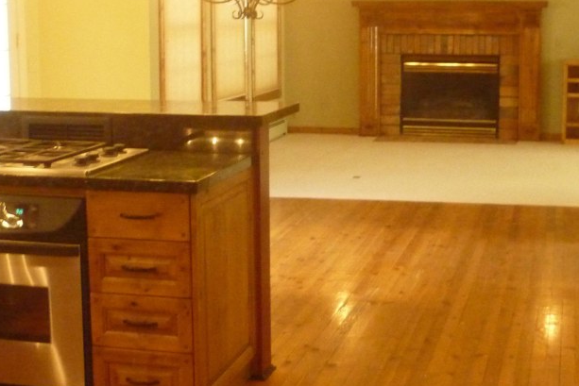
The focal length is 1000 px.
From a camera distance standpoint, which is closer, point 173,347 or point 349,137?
point 173,347

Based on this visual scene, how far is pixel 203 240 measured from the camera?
346cm

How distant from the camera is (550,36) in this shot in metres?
10.8

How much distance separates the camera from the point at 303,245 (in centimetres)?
629

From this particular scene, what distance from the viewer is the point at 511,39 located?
1087 cm

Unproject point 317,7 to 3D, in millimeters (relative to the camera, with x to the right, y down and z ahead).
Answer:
(325, -2135, 11427)

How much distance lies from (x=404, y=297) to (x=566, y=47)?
6444mm

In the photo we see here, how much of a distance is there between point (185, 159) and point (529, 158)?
668 centimetres

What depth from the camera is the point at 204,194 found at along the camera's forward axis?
11.3ft

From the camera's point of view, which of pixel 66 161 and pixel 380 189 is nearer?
pixel 66 161

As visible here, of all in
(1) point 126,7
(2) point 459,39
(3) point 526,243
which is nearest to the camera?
(3) point 526,243

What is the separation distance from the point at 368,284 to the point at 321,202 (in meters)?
2.25

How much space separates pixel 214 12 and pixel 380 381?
5750 millimetres

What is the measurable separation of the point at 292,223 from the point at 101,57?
1.97 metres

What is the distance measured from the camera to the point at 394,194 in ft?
26.1

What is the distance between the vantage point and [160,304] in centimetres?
347

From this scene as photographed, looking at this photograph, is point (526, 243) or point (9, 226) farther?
point (526, 243)

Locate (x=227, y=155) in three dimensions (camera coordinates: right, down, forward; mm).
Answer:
(-237, -145, 3831)

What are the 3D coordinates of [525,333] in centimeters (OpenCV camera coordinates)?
(108, 64, 460)

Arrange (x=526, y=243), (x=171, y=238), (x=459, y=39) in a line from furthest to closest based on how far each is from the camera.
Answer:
(x=459, y=39) → (x=526, y=243) → (x=171, y=238)

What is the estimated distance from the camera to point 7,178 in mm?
3482

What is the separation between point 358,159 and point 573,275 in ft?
14.3

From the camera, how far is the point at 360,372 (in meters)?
4.15
